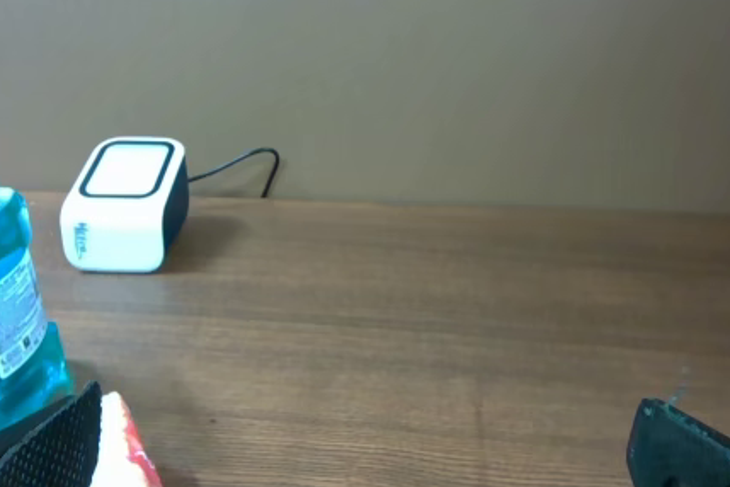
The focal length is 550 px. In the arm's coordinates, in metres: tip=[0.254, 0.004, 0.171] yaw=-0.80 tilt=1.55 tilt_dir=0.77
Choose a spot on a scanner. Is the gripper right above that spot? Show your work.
Scanner: pixel (128, 205)
Where the gripper would land: below the image
Offset right in the image: about -0.203 m
Offset up in the image: about 0.359 m
Image right, in the arm's axes = (cos(yaw), sin(yaw)) = (cos(-0.80), sin(-0.80)) = (0.697, -0.717)
Image up, in the arm's axes = (-sin(yaw), cos(yaw)) = (0.717, 0.697)
Move = offset right * image right + offset up * image up = -0.203 * (0.697, -0.717) + 0.359 * (0.717, 0.697) = (0.116, 0.396) m
New position = tip + move = (0.254, 0.004) + (0.116, 0.396) = (0.370, 0.400) m
Length of the move = sqrt(0.116^2 + 0.396^2) = 0.413 m
Lined up (within 0.02 m)? 0.413 >= 0.02, so no
